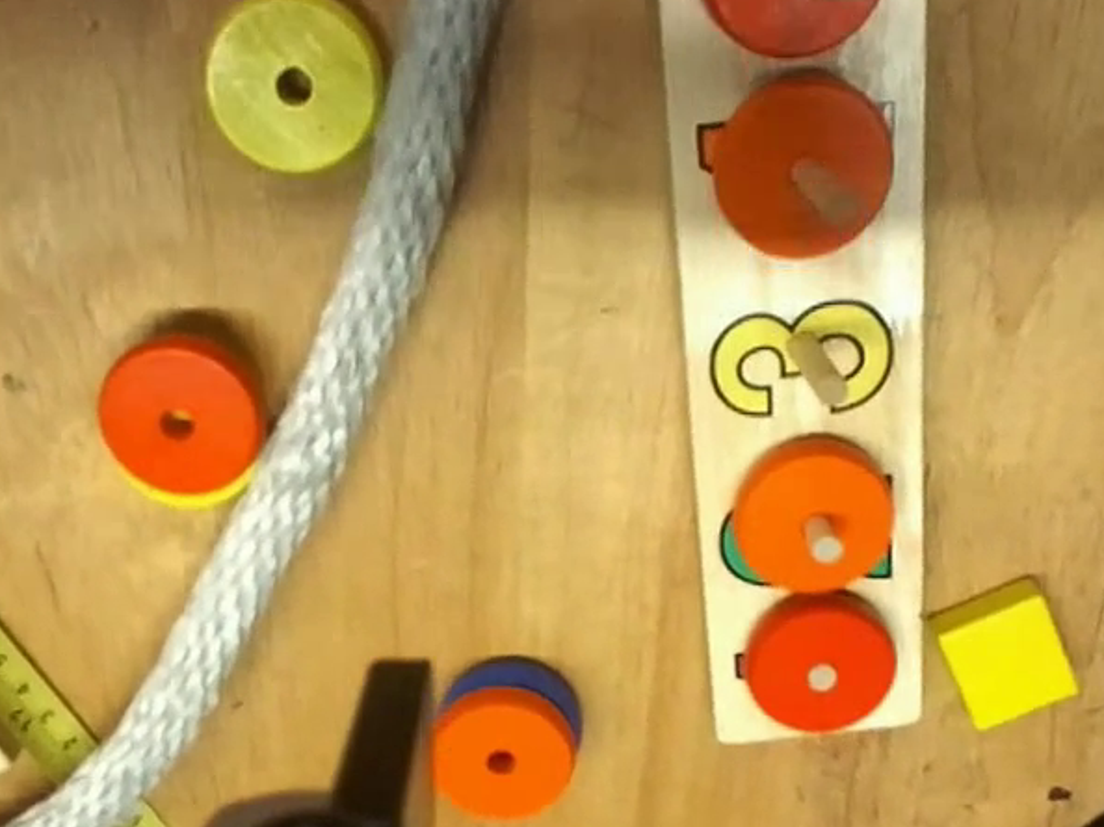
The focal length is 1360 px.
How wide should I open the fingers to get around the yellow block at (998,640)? The yellow block at (998,640): about 2.8 cm.
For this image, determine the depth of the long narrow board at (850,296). It's roughly 30.2 cm from the lens.
